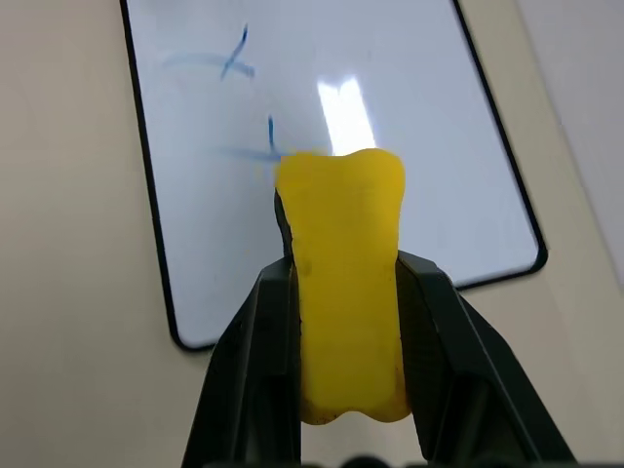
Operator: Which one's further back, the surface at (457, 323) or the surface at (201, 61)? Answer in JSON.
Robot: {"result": "surface at (201, 61)"}
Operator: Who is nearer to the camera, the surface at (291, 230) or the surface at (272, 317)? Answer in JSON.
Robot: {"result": "surface at (272, 317)"}
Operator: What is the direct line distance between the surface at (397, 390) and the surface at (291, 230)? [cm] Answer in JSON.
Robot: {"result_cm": 4.2}
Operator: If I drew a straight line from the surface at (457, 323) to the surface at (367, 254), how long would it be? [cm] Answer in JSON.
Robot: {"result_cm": 2.7}
